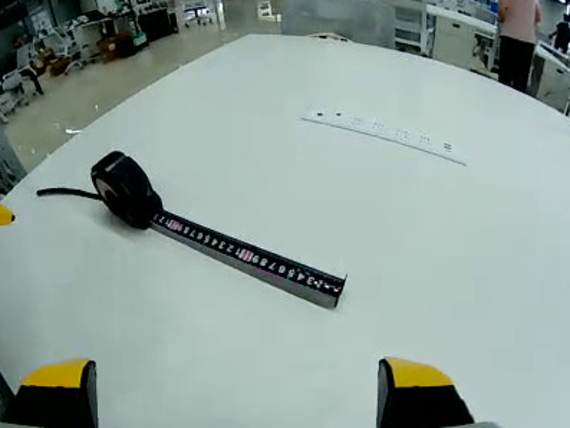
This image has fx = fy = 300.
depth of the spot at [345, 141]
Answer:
45.9 cm
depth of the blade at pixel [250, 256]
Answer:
29.8 cm
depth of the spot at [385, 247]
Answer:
31.8 cm
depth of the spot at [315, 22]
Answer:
97.4 cm
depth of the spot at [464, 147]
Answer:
45.9 cm
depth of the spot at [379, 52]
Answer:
82.4 cm
